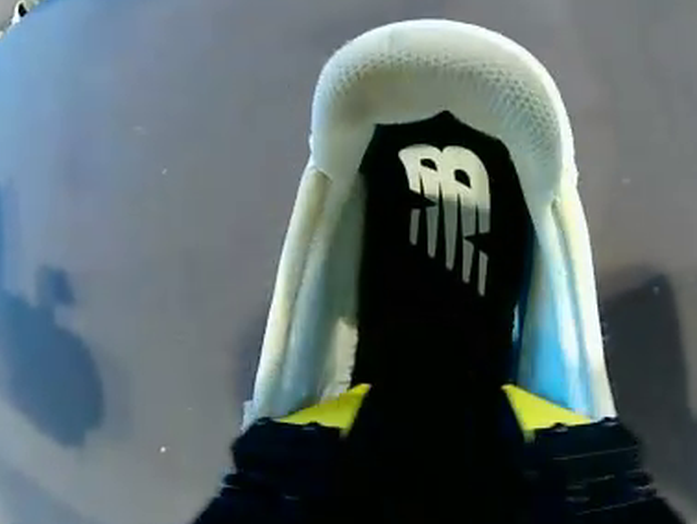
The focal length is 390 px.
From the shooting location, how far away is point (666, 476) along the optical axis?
137 mm

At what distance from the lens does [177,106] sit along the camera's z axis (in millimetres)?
201

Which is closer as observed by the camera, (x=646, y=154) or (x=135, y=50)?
(x=646, y=154)

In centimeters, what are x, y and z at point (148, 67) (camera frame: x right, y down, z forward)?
(-13.9, -12.0, 20.9)

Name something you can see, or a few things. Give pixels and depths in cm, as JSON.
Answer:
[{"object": "black insole", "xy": [443, 250], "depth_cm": 12.3}]

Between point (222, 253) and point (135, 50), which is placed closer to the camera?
point (222, 253)

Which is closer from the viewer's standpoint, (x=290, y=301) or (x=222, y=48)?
(x=290, y=301)

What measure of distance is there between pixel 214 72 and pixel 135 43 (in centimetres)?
9.1

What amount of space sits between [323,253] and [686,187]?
0.18 meters

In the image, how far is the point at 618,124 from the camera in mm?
148

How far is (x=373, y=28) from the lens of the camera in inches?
6.94

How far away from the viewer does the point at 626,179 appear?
147 millimetres

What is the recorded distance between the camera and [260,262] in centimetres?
18.6

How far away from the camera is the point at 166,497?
20.3 cm

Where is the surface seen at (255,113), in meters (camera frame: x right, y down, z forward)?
(-0.051, -0.075, 0.189)

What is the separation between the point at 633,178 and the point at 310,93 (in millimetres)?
166

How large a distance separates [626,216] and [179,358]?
0.24 meters

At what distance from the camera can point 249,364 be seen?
187 millimetres
